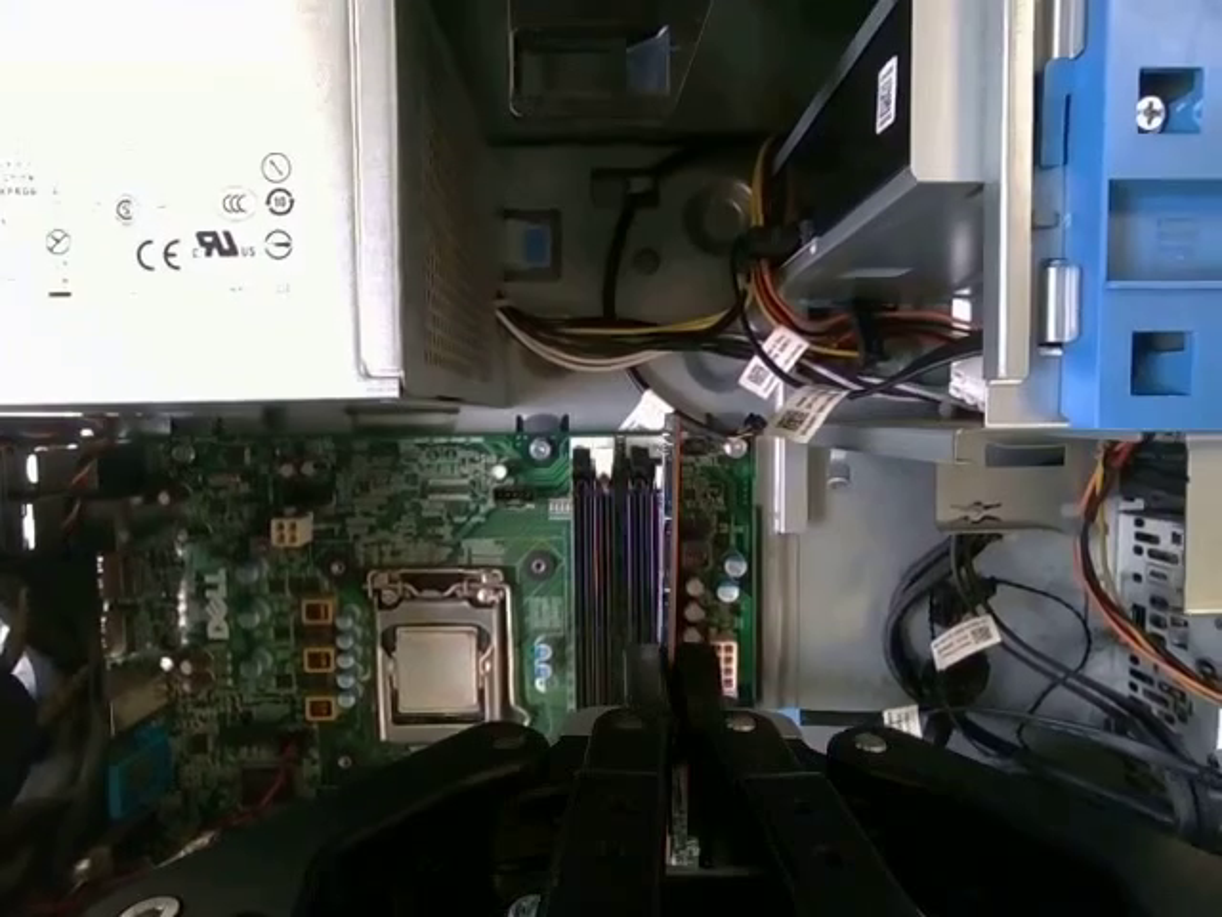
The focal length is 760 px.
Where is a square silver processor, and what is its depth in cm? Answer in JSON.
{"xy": [434, 658], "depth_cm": 27.8}
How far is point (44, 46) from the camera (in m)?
0.131
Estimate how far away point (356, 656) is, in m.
0.281
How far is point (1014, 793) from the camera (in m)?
0.094
